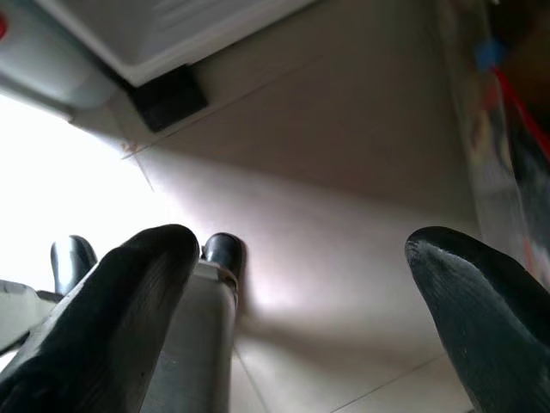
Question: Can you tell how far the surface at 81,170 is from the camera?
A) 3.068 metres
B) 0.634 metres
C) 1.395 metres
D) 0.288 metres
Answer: B)

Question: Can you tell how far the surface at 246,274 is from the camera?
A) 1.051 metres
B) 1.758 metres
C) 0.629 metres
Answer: C)

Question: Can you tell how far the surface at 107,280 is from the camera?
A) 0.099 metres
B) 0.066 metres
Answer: B)

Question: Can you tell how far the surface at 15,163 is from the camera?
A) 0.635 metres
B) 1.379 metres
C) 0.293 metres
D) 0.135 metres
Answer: A)

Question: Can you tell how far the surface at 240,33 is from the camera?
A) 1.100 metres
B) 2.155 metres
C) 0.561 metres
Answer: C)

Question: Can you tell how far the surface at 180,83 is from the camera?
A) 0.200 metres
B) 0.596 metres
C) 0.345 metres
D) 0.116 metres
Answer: B)

